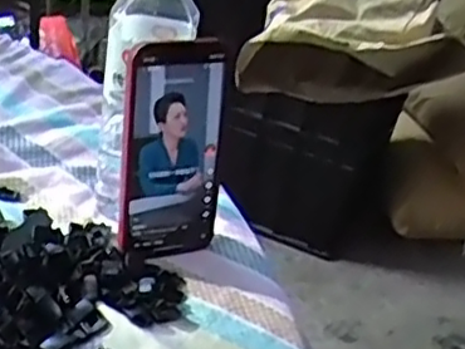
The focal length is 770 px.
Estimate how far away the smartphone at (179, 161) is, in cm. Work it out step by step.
Edges: (176, 40), (166, 255)
Actual span across the line of sight ≈ 15.4 cm
Apparent span = √((176 - 166)² + (255 - 40)²) = 215 px
Distance from the camera = focal length · actual span / apparent span = 770 · 15.4 / 215 = 55.2 cm
